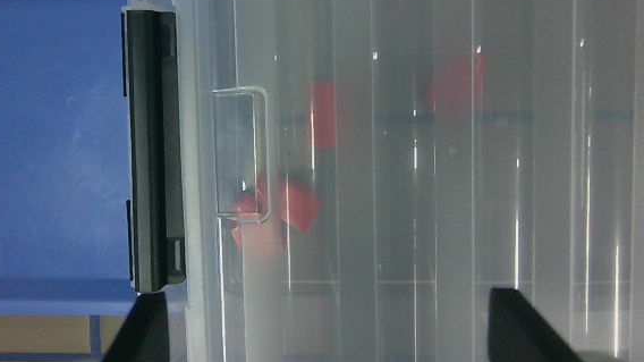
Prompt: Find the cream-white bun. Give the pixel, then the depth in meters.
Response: Cream-white bun not visible

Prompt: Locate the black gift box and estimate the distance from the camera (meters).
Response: Black gift box not visible

Prompt: Where in the image can you see the latch?
Response: (150,144)

